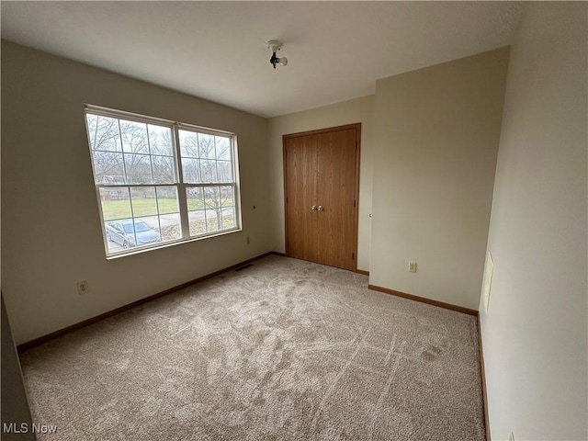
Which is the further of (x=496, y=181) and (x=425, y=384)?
(x=496, y=181)

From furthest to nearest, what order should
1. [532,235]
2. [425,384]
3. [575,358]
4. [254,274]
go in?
[254,274] → [425,384] → [532,235] → [575,358]

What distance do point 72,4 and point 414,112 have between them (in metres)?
2.68

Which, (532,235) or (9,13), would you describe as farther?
(9,13)

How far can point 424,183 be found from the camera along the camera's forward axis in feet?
7.93

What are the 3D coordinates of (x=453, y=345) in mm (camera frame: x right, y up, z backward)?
(1261, -992, -1903)

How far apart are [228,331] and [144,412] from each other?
0.80 metres

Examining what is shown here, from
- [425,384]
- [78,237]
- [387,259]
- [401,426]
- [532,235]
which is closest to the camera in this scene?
[532,235]

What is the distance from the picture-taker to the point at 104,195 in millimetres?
2324

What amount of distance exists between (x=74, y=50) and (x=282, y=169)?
2.62 m

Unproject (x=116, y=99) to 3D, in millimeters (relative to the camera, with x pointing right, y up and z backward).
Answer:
(-1701, 1156, -2303)

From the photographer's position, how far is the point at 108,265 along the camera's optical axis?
236 cm

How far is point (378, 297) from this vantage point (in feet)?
8.92

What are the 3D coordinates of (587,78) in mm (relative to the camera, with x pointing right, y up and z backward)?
(674, 326, -553)

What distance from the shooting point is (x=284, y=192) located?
4.02 m

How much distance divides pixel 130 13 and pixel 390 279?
3.17 meters

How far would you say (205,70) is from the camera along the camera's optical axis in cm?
225

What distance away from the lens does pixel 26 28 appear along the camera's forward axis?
1.61 metres

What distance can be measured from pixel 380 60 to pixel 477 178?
1.37 m

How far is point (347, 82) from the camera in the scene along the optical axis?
260 cm

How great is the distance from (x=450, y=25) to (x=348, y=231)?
2.37m

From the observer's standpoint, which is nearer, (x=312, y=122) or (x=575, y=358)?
(x=575, y=358)

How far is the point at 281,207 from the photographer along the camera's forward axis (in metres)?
4.13
